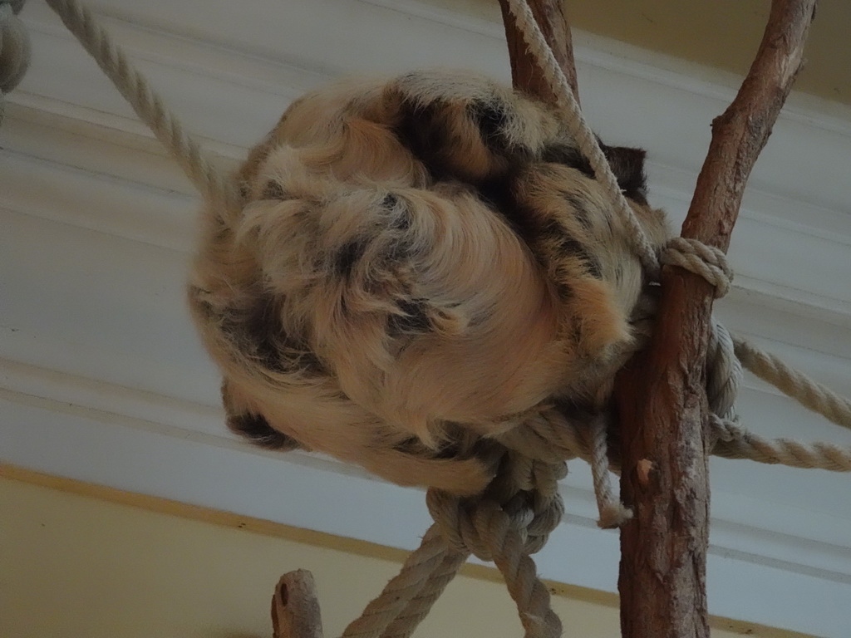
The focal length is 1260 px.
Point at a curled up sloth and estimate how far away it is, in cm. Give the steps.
Position in the image: (417, 276)
Opposite edges: (206, 341), (659, 211)
Size in the image = √((659 − 206)² + (341 − 211)²) = 471 px
Physical size ≈ 32.9 cm
Distance from the camera = focal length × physical size ÷ size in the image = 1260 × 32.9 ÷ 471 = 88.0 cm
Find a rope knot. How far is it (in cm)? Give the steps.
Position in the image: (502, 508)
Opposite edges: (440, 532), (565, 474)
Size in the image = √((565 − 440)² + (532 − 474)²) = 138 px
Physical size ≈ 11.3 cm
Distance from the camera = focal length × physical size ÷ size in the image = 1260 × 11.3 ÷ 138 = 103.2 cm
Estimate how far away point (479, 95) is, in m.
0.881
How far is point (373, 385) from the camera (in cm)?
86.3
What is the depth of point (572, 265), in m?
0.873
